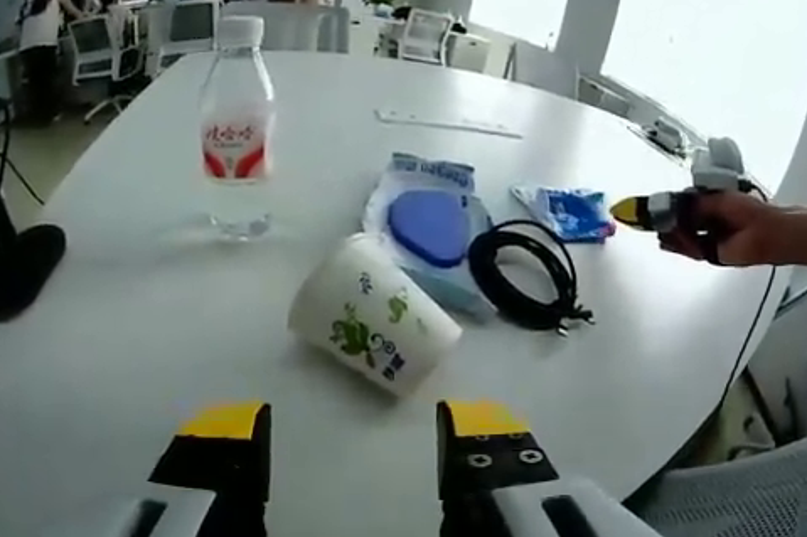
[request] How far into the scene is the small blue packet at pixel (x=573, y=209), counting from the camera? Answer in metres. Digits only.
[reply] 0.386
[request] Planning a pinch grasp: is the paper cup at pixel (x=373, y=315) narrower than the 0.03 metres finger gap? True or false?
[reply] False.
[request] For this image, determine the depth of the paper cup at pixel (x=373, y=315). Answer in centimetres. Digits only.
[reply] 17.7
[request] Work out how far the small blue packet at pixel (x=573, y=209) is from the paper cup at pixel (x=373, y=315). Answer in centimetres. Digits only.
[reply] 34.8
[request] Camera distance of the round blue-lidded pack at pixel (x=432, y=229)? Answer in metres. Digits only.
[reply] 0.306
